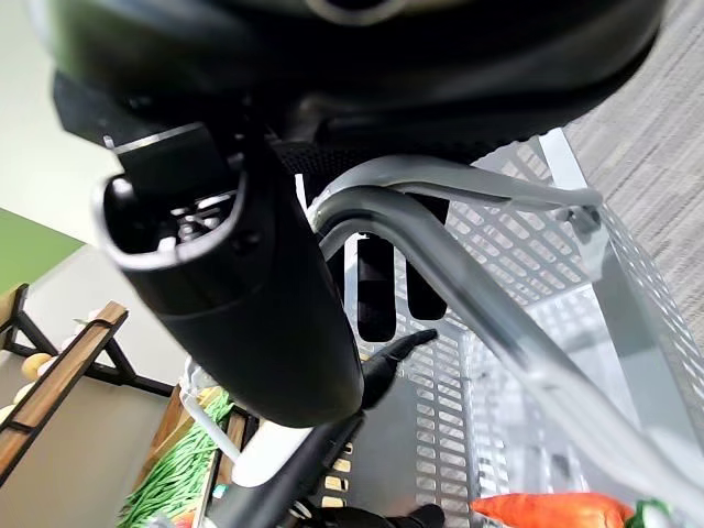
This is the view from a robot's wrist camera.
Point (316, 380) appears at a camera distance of 0.073 m.
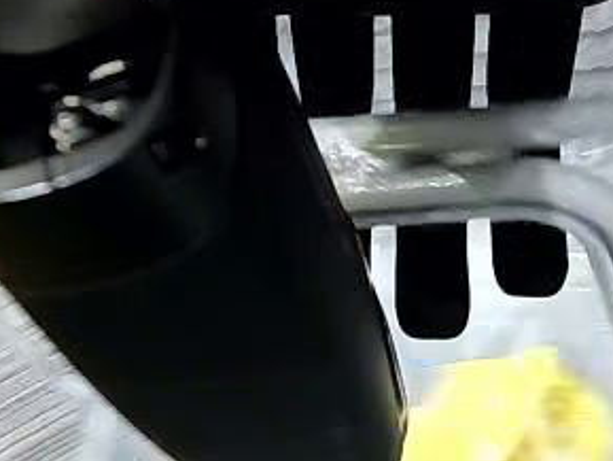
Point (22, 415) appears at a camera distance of 0.794 m.
